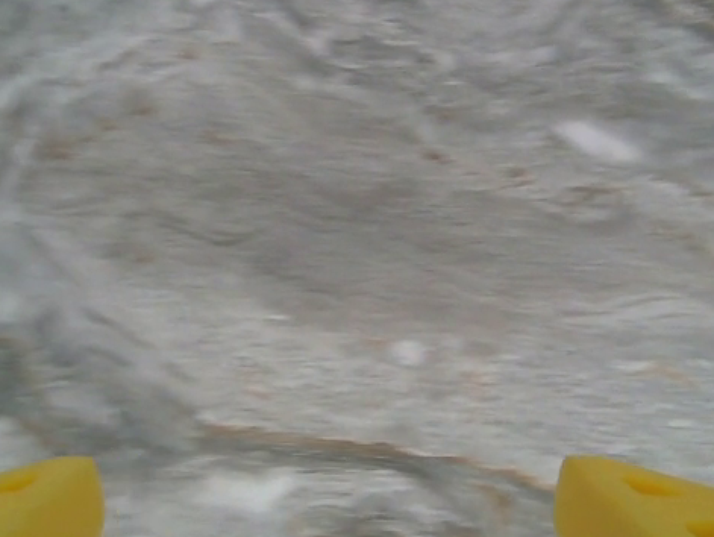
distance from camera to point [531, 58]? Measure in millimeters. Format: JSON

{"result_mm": 258}

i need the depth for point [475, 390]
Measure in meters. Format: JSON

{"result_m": 0.228}

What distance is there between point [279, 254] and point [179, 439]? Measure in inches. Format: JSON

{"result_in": 3.4}

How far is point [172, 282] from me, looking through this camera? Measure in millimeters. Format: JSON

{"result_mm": 250}

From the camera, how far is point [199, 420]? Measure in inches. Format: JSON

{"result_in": 9.3}

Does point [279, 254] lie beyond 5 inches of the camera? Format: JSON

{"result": true}

